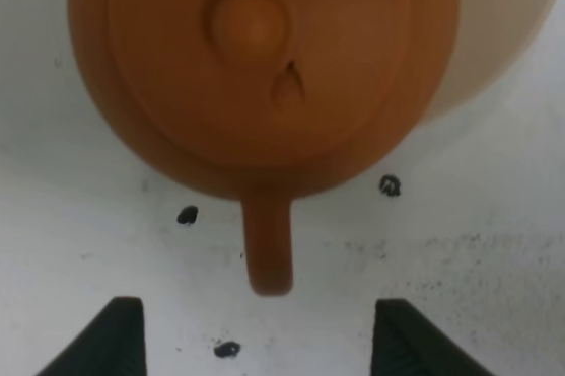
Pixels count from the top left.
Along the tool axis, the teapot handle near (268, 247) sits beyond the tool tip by 0.8 in.
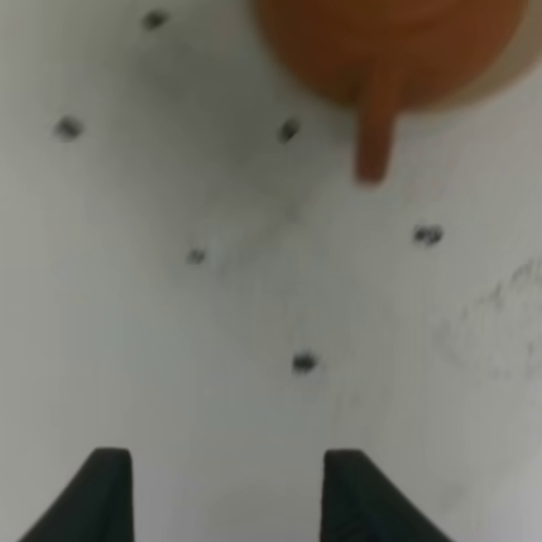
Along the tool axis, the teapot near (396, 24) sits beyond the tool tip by 7.3 in.
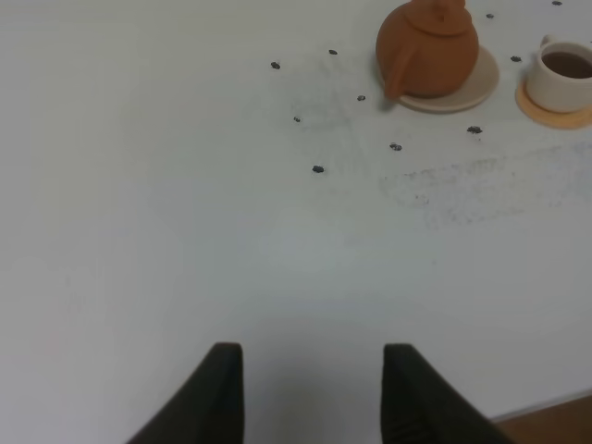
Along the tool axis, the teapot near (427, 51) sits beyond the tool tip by 15.2 in.
